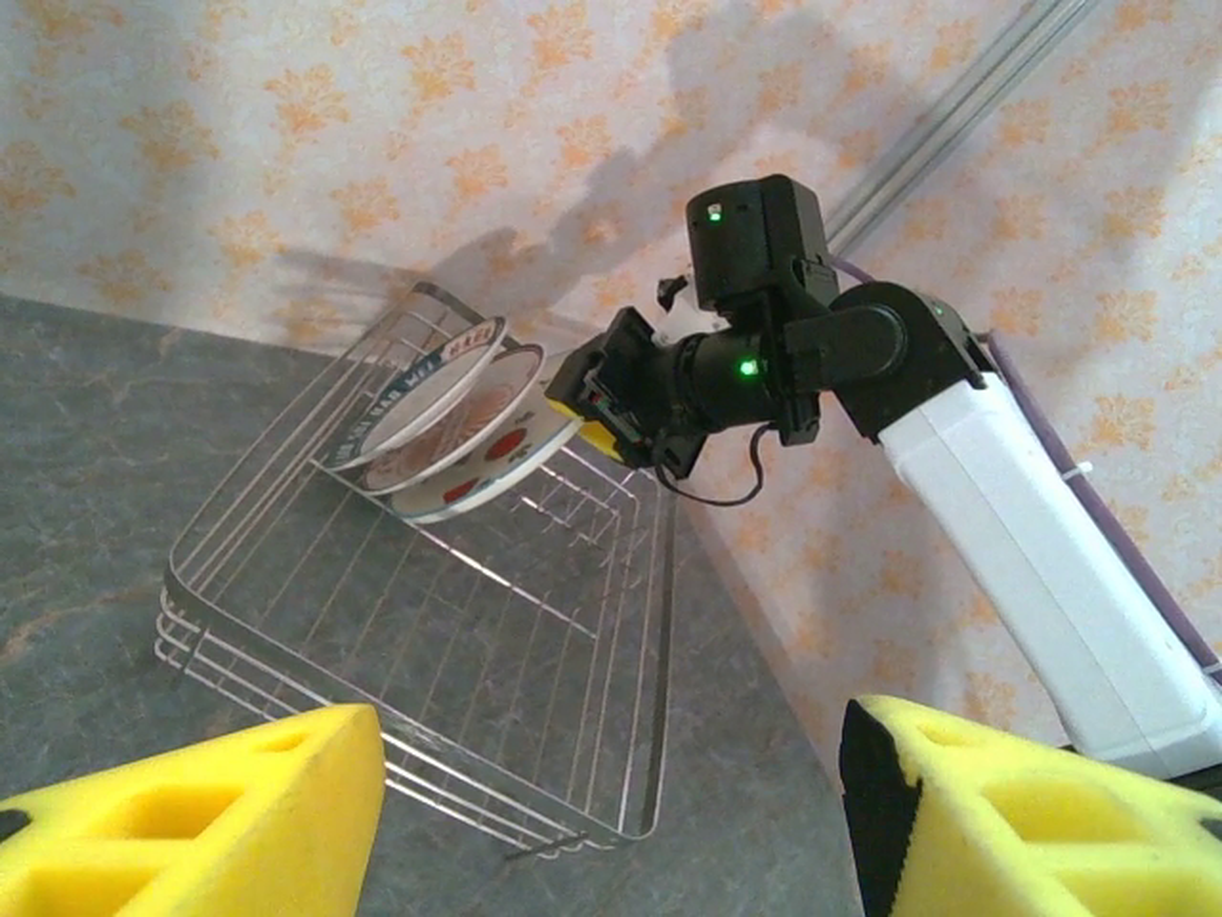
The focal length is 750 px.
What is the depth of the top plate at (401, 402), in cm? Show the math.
Physical size ≈ 16.8 cm
Edges: (349, 467), (499, 317)
Size in pixels = √((499 − 349)² + (467 − 317)²) = 212 px
Depth = focal length × physical size / size in pixels = 750 × 16.8 / 212 = 59.4 cm
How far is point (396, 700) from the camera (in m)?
0.52
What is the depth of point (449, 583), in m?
0.61
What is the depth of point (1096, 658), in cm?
31.5
